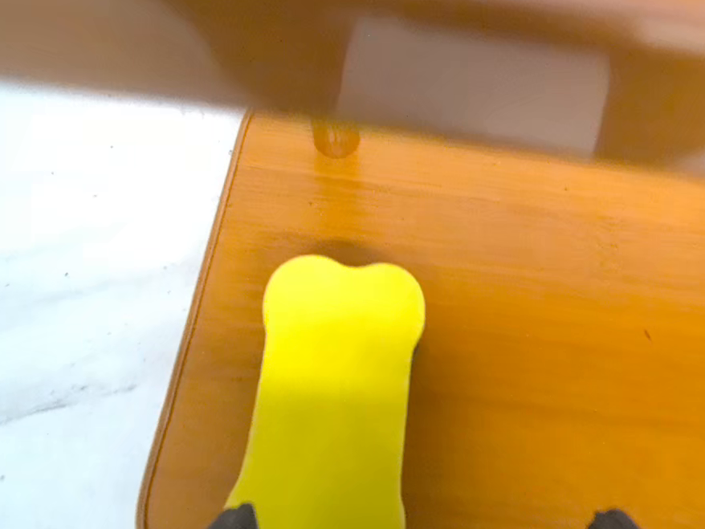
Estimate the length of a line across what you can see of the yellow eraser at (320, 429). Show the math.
Actual size ≈ 3.5 cm
Endpoints: (252, 423), (403, 437)
Size in pixels = sqrt((403 - 252)^2 + (437 - 423)^2) = 152 px
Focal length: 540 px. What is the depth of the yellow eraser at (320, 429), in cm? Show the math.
Distance = focal length * actual size / size in pixels = 540 * 3.5 / 152 = 12.4 cm
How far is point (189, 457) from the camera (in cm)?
14.2
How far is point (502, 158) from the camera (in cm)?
18.4
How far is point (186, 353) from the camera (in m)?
0.153
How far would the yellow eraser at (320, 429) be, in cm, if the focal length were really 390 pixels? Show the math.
Distance = focal length * actual size / size in pixels = 390 * 3.5 / 152 = 9.0 cm
